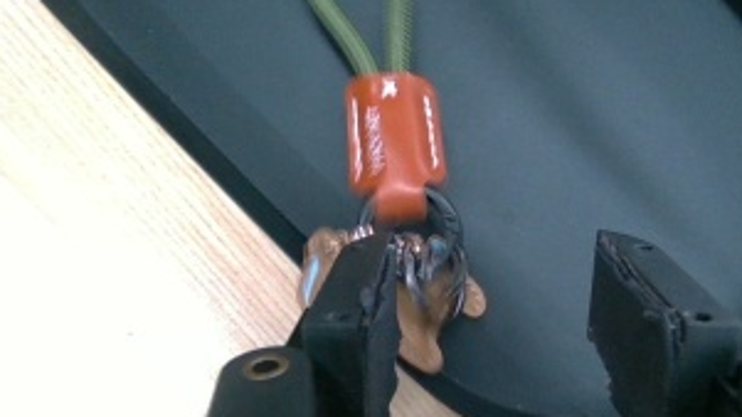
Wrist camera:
Query: If the goal is to get the dark tray at 664,80 nearer the photo's vertical midline, should I tap its left or right side?
Result: Right.
Query: Which half of the photo could be discarded by mistake without losing the part of the dark tray at 664,80, right or left?
Result: Left.
